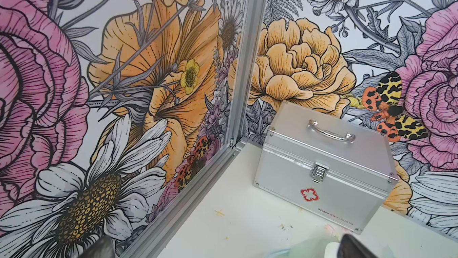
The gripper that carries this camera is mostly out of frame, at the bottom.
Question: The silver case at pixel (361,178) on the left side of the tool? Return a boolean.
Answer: False

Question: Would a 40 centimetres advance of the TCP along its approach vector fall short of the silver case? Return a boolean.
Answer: False

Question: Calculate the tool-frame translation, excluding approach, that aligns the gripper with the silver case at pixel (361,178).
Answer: 25.4 centimetres to the right, 20.3 centimetres down

